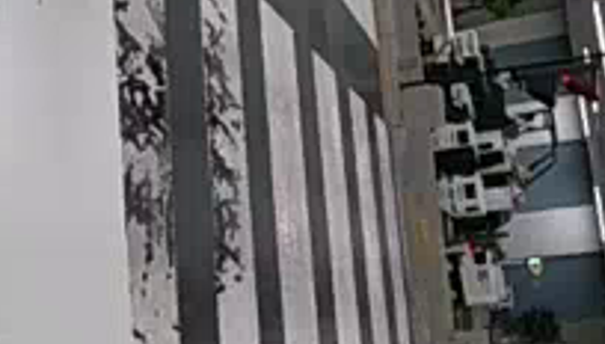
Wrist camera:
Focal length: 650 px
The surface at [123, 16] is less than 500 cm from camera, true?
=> yes
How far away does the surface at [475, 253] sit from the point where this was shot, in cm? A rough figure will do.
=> The depth is 926 cm.
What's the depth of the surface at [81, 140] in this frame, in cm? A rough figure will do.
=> Somewhere near 71 cm.
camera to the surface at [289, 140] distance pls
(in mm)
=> 3741 mm or so.
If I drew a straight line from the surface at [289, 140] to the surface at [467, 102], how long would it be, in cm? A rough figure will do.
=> I'd say 599 cm.
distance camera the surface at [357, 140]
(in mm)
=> The surface at [357, 140] sits about 5386 mm away.
